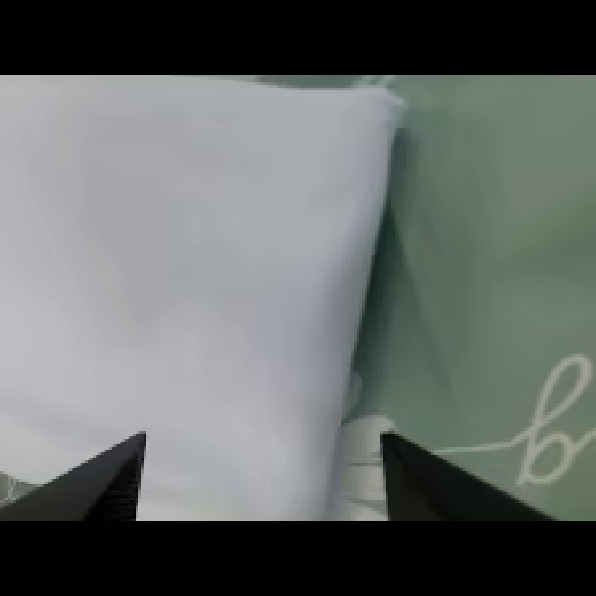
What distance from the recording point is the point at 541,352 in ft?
0.609

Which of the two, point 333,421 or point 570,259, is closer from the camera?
point 570,259

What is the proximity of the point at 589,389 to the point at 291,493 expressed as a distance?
12.2 centimetres

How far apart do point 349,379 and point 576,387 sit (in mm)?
79

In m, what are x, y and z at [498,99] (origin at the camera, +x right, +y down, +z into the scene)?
(0.069, -0.067, 0.176)

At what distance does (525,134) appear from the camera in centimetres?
17.5

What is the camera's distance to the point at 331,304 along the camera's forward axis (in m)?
0.223

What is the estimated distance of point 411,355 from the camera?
0.214m

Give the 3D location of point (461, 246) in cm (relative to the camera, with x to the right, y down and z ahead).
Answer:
(6.4, -2.7, 19.4)

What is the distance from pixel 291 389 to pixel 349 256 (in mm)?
59

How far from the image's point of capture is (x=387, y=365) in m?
0.222

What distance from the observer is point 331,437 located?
0.245 m

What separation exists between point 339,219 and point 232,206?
4.6cm

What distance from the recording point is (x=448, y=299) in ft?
0.657

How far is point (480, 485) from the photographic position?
0.495 feet

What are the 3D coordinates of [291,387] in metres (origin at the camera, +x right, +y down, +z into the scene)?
(0.013, 0.022, 0.240)

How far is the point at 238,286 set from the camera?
0.798 feet

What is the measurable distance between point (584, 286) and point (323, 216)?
3.34 inches

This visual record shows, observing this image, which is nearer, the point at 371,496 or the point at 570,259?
the point at 570,259

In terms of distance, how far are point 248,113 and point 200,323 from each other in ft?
0.286
